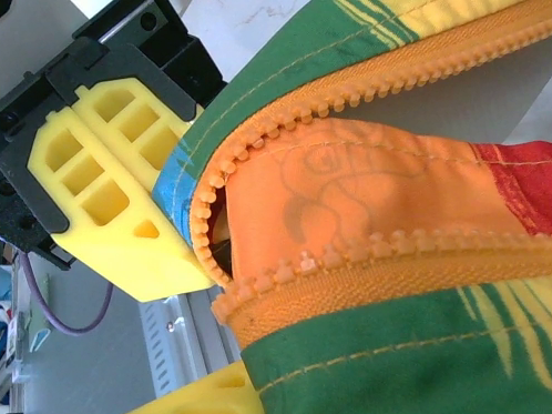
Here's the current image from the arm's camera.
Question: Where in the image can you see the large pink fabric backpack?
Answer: I can't find the large pink fabric backpack in this picture.

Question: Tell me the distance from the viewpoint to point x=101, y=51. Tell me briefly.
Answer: Seen from the camera, point x=101, y=51 lies at a depth of 132 mm.

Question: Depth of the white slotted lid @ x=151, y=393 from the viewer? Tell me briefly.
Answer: I can't see the white slotted lid here.

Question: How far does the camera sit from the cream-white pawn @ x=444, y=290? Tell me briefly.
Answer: I'd need a view that shows the cream-white pawn, and this one doesn't.

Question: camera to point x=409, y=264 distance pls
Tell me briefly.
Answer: In this image, the depth of point x=409, y=264 is roughly 62 mm.

